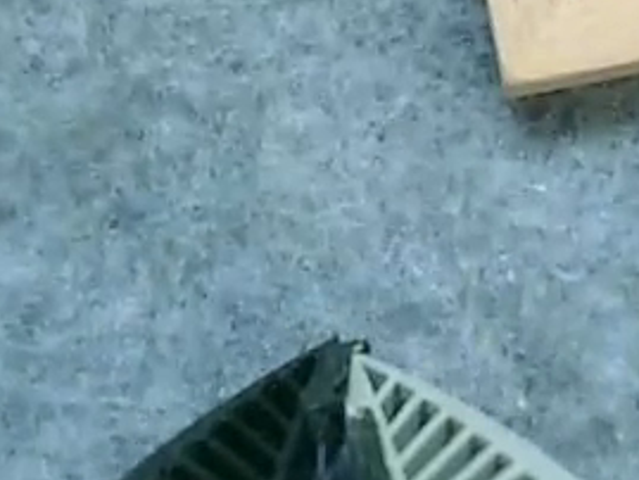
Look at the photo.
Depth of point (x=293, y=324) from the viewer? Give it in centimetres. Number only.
13.6

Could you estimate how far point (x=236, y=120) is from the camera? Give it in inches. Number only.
5.4

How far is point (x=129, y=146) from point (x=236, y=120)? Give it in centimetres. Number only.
1.4

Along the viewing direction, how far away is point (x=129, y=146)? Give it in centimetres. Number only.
14.1

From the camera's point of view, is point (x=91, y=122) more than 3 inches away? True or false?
True.

